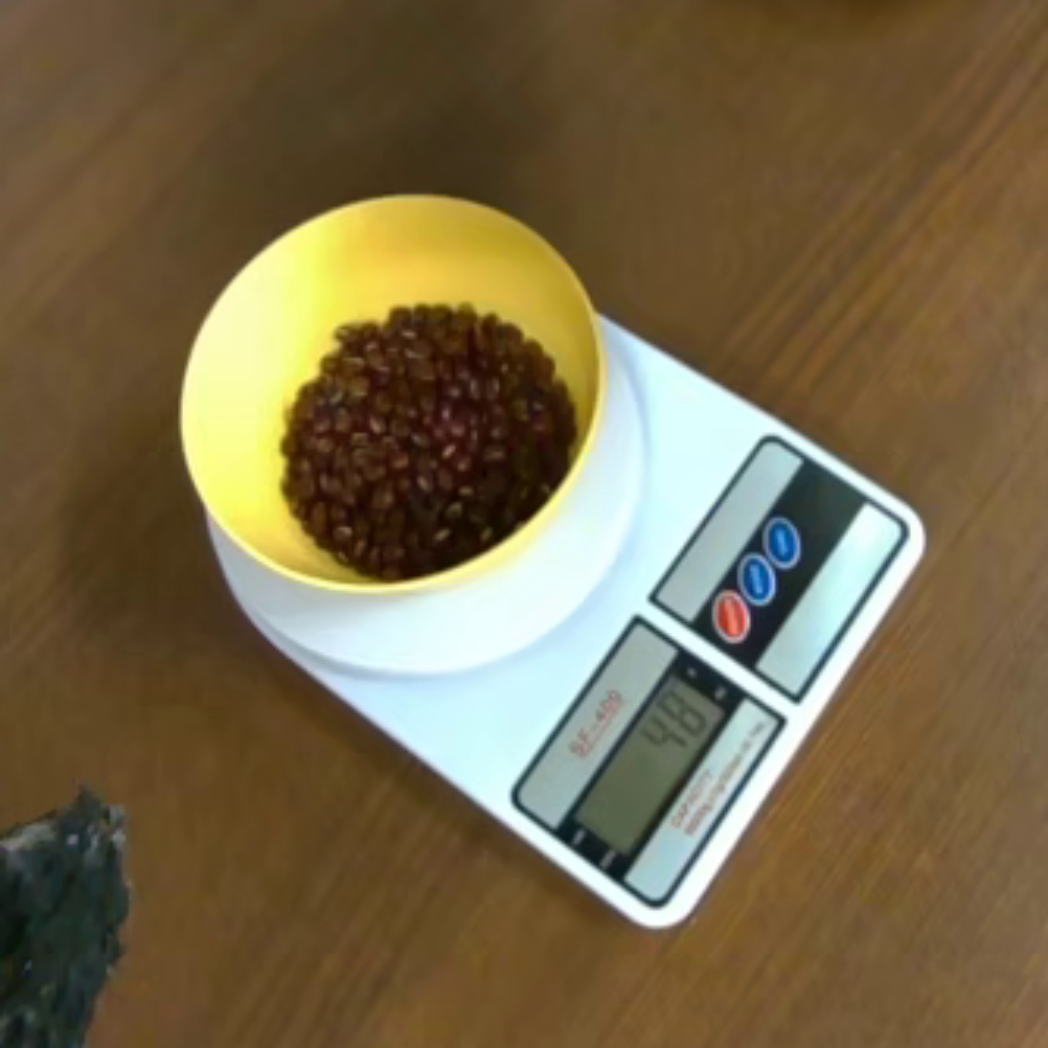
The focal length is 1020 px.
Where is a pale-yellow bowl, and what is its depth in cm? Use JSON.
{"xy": [390, 252], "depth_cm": 31.4}
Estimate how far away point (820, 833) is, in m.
0.312
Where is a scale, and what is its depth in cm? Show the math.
Pixel: (604, 685)
Edge pixels: (425, 762), (688, 367)
Apparent span = sqrt((688 - 425)^2 + (762 - 367)^2) = 475 px
Real span: about 15.2 cm
Depth = focal length * real span / apparent span = 1020 * 15.2 / 475 = 32.6 cm
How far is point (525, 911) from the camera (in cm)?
31.3
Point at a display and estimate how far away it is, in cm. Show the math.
Pixel: (676, 732)
Edge pixels: (600, 835), (698, 694)
Apparent span = sqrt((698 - 600)^2 + (835 - 694)^2) = 172 px
Real span: about 5.1 cm
Depth = focal length * real span / apparent span = 1020 * 5.1 / 172 = 30.2 cm
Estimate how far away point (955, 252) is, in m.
0.371
